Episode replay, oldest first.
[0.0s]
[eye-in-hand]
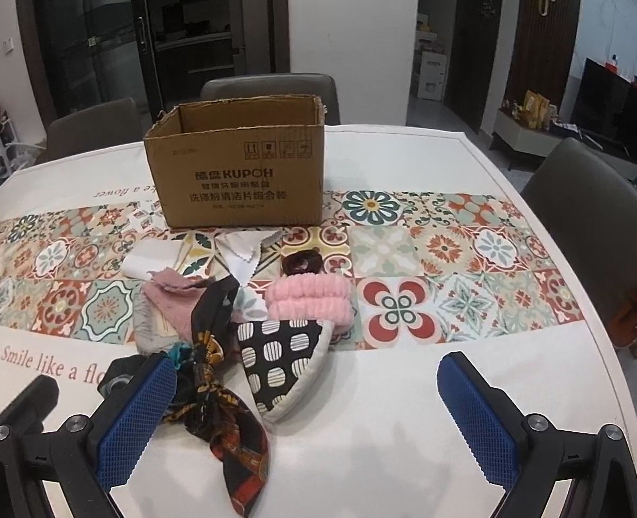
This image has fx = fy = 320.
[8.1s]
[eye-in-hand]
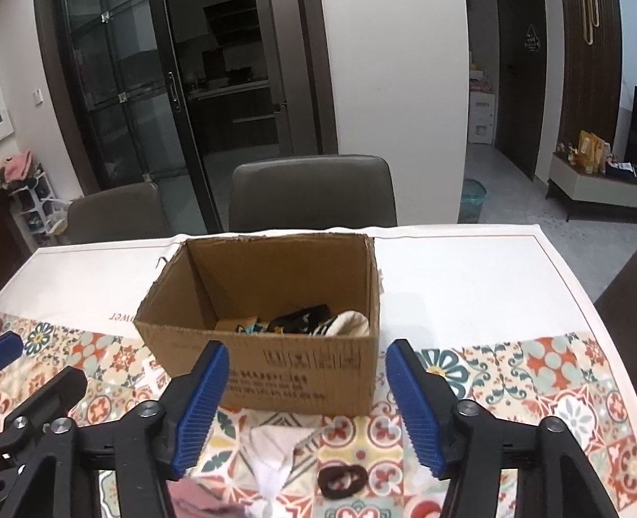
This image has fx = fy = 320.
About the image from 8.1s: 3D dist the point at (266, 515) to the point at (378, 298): 0.25 meters
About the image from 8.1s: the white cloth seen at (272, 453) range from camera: 0.29 meters
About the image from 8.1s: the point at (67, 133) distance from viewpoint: 1.33 meters
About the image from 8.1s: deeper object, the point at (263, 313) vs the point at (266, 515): the point at (263, 313)
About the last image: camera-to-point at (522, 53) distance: 2.03 meters
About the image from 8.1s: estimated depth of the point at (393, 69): 1.10 meters
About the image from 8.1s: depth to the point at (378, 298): 0.27 meters
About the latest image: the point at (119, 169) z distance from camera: 1.60 meters
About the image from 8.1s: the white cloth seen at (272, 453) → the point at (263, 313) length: 0.20 meters
